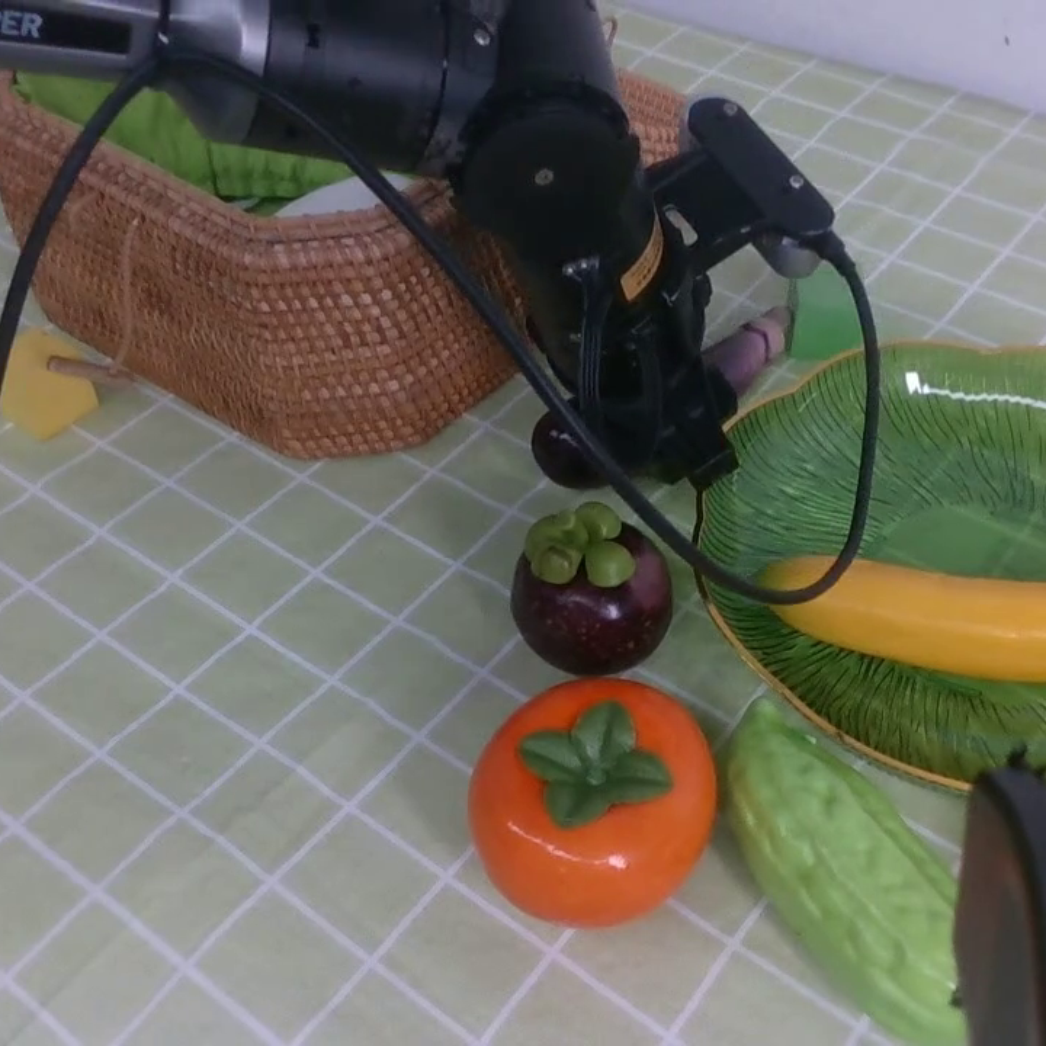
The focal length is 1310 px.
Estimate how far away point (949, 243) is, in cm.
73.6
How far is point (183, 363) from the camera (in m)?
0.616
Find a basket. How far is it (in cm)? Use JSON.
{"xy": [291, 321], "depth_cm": 55.3}
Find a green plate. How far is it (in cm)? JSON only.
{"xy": [1040, 448], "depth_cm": 59.6}
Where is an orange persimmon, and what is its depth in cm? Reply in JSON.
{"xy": [594, 767], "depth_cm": 43.1}
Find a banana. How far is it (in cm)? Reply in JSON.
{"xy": [969, 626], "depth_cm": 49.4}
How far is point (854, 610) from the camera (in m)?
0.510
